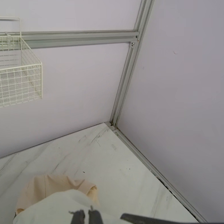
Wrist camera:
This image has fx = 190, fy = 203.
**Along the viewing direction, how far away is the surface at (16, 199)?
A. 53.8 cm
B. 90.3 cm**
A

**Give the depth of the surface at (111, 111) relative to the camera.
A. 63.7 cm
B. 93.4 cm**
B

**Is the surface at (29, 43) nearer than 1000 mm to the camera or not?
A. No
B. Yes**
B

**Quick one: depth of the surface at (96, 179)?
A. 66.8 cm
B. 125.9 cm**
A

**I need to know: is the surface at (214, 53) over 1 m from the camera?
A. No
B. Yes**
A

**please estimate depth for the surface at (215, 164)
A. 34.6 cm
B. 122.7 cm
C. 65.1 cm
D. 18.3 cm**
C

